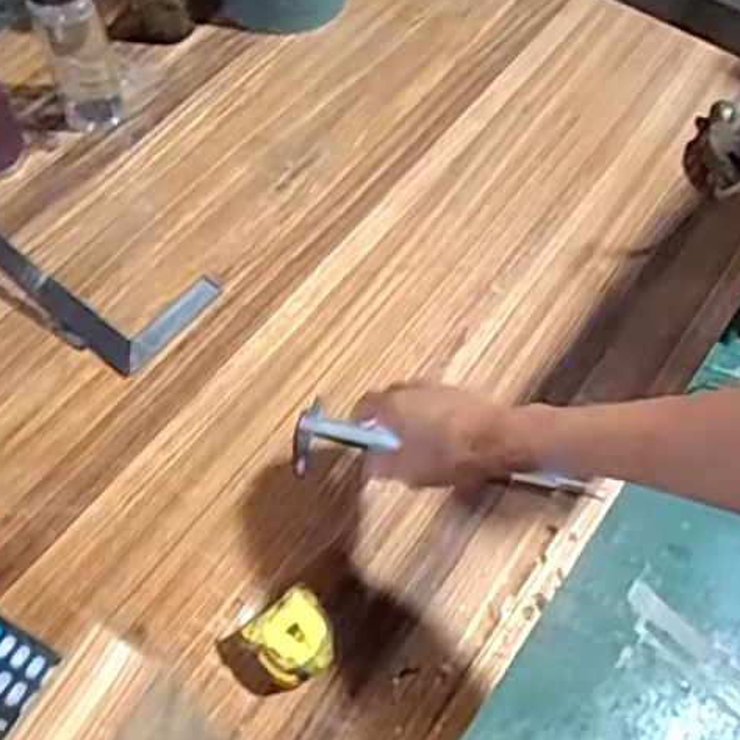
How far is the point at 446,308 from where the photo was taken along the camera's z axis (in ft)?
2.978

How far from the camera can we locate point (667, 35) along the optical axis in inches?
43.88

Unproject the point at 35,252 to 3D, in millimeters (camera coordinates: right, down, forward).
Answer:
(-341, -120, 909)

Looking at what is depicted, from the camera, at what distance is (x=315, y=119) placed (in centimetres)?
104.7

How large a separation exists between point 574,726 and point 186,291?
0.989 m

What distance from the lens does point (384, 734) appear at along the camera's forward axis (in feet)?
2.361

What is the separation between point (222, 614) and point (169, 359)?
0.243m

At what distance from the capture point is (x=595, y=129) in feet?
3.514

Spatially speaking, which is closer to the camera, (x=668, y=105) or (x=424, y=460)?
(x=424, y=460)

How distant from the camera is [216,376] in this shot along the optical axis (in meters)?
0.851

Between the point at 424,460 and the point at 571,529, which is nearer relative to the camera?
the point at 424,460

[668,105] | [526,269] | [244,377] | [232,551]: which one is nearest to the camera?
[232,551]

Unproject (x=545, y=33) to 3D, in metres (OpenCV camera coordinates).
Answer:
(0.223, -0.429, 1.131)

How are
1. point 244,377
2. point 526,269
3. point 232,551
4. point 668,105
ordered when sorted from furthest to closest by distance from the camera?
point 668,105 > point 526,269 > point 244,377 > point 232,551

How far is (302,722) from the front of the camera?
72.0cm

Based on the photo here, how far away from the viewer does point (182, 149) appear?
39.39 inches

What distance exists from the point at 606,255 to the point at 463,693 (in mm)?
462

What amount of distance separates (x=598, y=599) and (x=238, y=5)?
1115mm

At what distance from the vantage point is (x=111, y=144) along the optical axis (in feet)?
3.242

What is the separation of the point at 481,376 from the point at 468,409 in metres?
0.273

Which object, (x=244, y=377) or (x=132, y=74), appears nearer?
(x=244, y=377)

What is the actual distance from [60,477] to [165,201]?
32.0 cm

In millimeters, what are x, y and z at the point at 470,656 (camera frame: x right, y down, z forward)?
(79, 224, 749)
